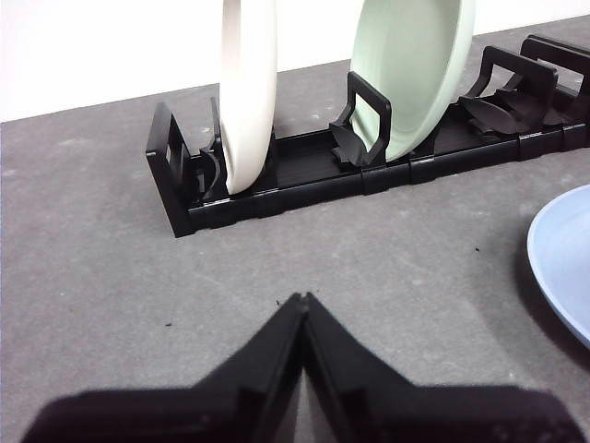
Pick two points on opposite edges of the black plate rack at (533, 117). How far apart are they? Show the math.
True size ≈ 10.5 cm
Edges: (362, 78), (386, 188)
Size in the image = √((386 - 362)² + (188 - 78)²) = 113 px
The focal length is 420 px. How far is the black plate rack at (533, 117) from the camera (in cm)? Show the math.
Distance = focal length · true size / size in the image = 420 · 10.5 / 113 = 39.0 cm
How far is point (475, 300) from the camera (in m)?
0.264
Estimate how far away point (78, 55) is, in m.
0.628
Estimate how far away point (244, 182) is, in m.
0.335
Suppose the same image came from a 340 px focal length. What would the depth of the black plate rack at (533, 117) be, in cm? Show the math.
Distance = focal length · true size / size in the image = 340 · 10.5 / 113 = 31.6 cm
